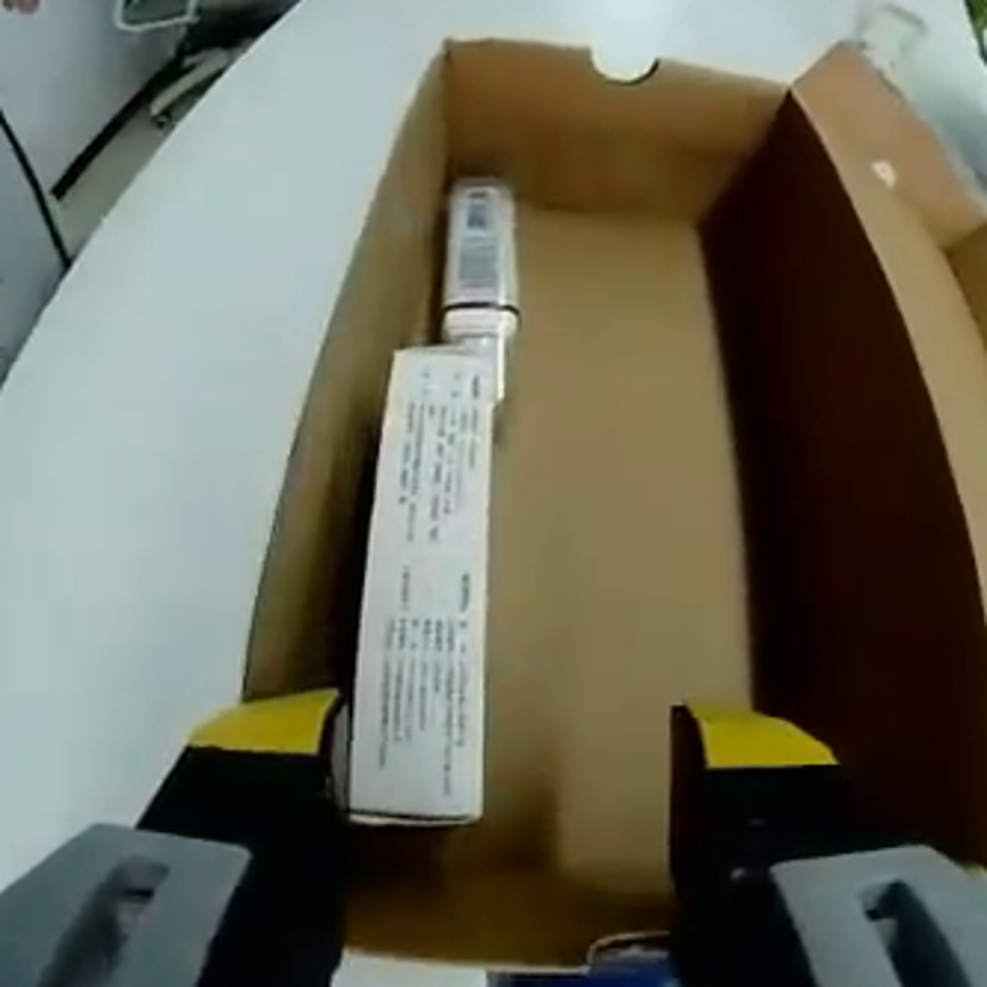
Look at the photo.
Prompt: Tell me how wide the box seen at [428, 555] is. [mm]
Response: 27 mm

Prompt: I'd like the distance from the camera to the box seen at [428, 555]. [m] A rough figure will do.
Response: 0.14 m

